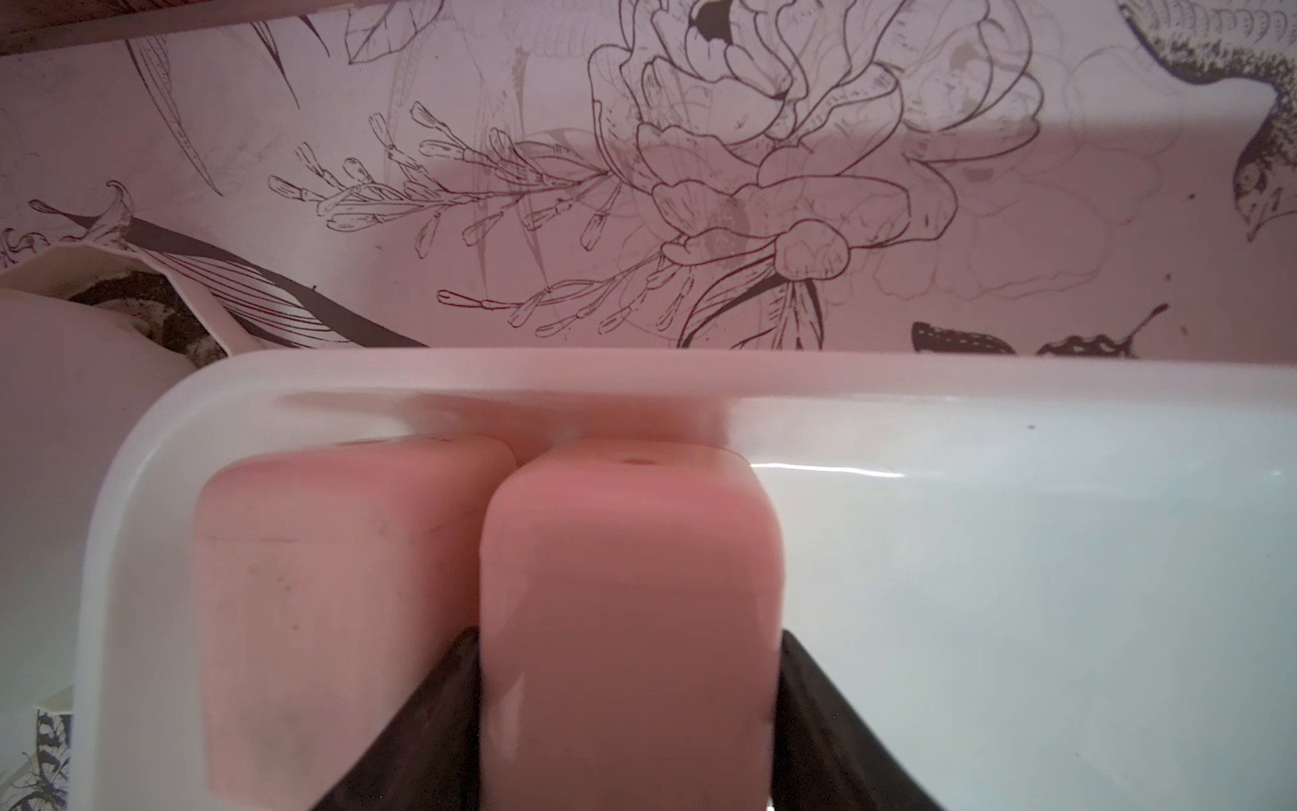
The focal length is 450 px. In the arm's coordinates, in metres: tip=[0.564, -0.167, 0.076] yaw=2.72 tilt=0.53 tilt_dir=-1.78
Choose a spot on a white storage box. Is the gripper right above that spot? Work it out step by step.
White storage box: at (490, 373)
Going straight down, the gripper lands at: (627, 653)
Error right in the picture ≈ -0.024 m
Error up in the picture ≈ 0.054 m
Picture right, in the arm's axes = (cos(yaw), sin(yaw)) = (cos(2.72), sin(2.72)) = (-0.912, 0.409)
Picture up, in the arm's axes = (-sin(yaw), cos(yaw)) = (-0.409, -0.912)
Move = error right × picture right + error up × picture up = -0.024 × (-0.912, 0.409) + 0.054 × (-0.409, -0.912) = (0.000, -0.059) m
Goal = tip + move = (0.564, -0.167) + (0.000, -0.059) = (0.564, -0.226) m
Distance to move = √(0.000² + (-0.059)²) = 0.059 m
Lined up (within 0.02 m)? 0.059 ≥ 0.02, so no
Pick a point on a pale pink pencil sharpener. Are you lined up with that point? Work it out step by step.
Pale pink pencil sharpener: at (631, 561)
Going straight down, the gripper lands at: (627, 653)
Error right in the picture ≈ 0.004 m
Error up in the picture ≈ 0.025 m
Picture right, in the arm's axes = (cos(yaw), sin(yaw)) = (cos(2.72), sin(2.72)) = (-0.912, 0.409)
Picture up, in the arm's axes = (-sin(yaw), cos(yaw)) = (-0.409, -0.912)
Move = error right × picture right + error up × picture up = 0.004 × (-0.912, 0.409) + 0.025 × (-0.409, -0.912) = (-0.014, -0.021) m
Goal = tip + move = (0.564, -0.167) + (-0.014, -0.021) = (0.550, -0.188) m
Distance to move = √((-0.014)² + (-0.021)²) = 0.025 m
Lined up (within 0.02 m)? 0.025 ≥ 0.02, so no
